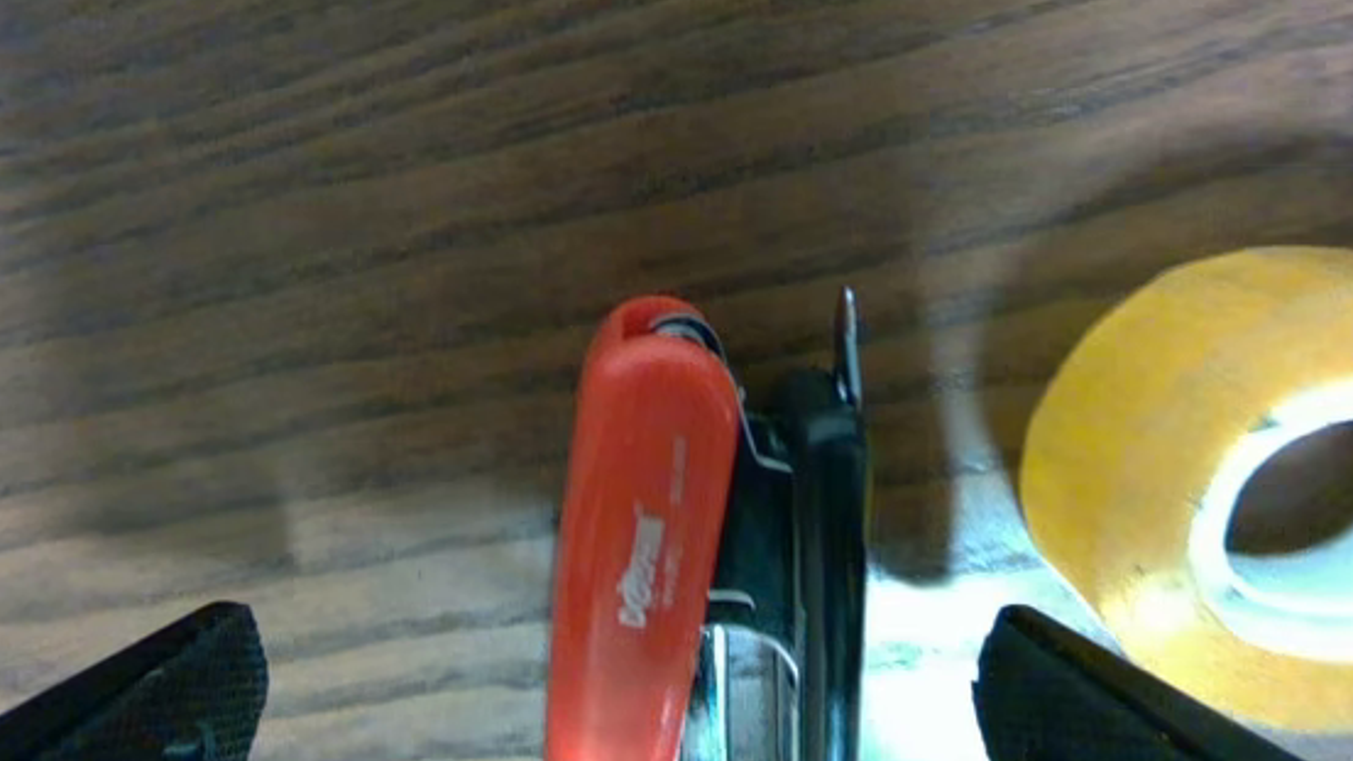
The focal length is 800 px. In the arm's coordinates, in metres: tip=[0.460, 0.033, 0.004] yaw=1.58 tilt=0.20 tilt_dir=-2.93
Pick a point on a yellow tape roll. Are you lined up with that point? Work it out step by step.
Yellow tape roll: at (1234, 358)
Where the gripper would land: (605, 650)
Error right in the picture ≈ 0.063 m
Error up in the picture ≈ 0.038 m
Picture right, in the arm's axes = (cos(yaw), sin(yaw)) = (cos(1.58), sin(1.58)) = (-0.009, 1.000)
Picture up, in the arm's axes = (-sin(yaw), cos(yaw)) = (-1.000, -0.009)
Move = error right · picture right + error up · picture up = 0.063 · (-0.009, 1.000) + 0.038 · (-1.000, -0.009) = (-0.039, 0.063) m
Target = tip + move = (0.460, 0.033) + (-0.039, 0.063) = (0.421, 0.096) m
Length of the move = √((-0.039)² + 0.063²) = 0.074 m
Lined up (within 0.02 m)? 0.074 ≥ 0.02, so no
